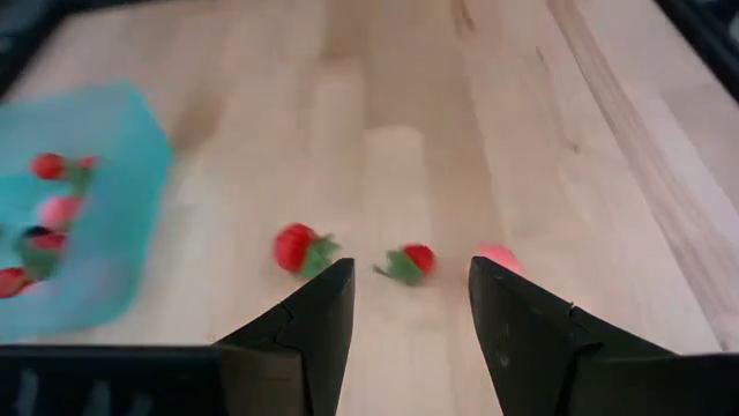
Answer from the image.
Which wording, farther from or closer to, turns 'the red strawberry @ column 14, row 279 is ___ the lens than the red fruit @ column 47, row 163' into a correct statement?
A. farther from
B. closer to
B.
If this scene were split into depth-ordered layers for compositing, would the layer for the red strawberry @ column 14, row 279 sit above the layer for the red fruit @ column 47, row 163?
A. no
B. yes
B.
